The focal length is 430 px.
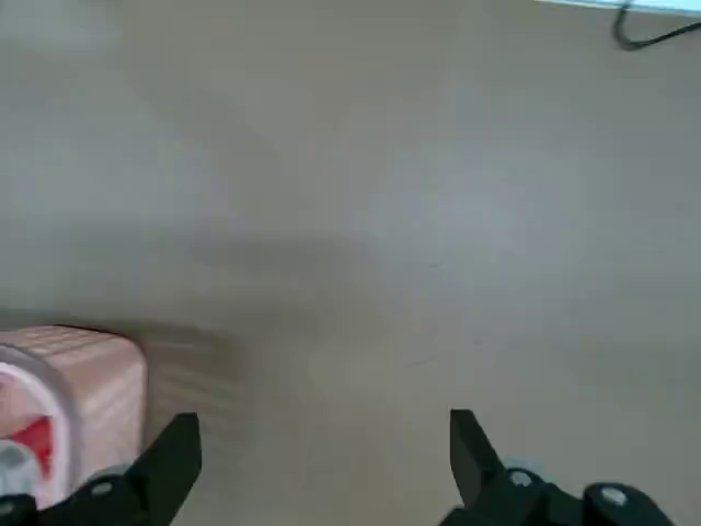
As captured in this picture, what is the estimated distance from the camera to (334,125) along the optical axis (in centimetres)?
47.4

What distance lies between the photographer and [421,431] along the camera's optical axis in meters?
0.500

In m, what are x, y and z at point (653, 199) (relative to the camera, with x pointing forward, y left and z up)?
(0.471, -0.338, 0.073)

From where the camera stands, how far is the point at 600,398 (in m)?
0.491

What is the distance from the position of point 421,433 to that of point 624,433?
0.239 m

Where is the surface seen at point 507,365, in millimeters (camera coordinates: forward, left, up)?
(491, -181, -117)

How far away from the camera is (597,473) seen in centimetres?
49.9

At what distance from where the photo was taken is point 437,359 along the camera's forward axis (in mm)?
493

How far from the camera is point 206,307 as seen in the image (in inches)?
19.49

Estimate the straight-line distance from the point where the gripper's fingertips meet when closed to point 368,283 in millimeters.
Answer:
335

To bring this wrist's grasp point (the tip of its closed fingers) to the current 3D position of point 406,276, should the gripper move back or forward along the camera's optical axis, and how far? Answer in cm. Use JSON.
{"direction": "forward", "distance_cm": 33.0}

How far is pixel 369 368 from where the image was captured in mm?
496

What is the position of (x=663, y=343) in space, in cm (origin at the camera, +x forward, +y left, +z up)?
(48.4, -35.8, -9.1)

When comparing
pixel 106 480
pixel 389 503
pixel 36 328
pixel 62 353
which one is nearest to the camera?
pixel 106 480

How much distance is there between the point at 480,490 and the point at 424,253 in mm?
390

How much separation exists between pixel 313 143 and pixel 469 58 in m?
0.195

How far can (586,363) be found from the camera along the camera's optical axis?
0.488 m

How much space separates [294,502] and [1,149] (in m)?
0.538

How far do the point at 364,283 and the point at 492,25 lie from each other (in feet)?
1.039

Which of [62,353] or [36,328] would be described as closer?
[62,353]

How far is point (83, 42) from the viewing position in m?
0.474

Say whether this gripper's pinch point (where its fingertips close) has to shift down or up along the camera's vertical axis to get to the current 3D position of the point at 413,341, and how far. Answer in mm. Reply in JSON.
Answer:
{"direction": "down", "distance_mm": 34}

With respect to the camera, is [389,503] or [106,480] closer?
[106,480]

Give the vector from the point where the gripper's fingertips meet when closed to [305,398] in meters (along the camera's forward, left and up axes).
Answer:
(0.345, 0.047, -0.103)

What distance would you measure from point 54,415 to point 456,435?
347 mm

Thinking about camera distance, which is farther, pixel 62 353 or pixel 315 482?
pixel 315 482

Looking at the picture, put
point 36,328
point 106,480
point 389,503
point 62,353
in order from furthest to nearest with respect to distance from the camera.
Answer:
point 389,503
point 36,328
point 62,353
point 106,480
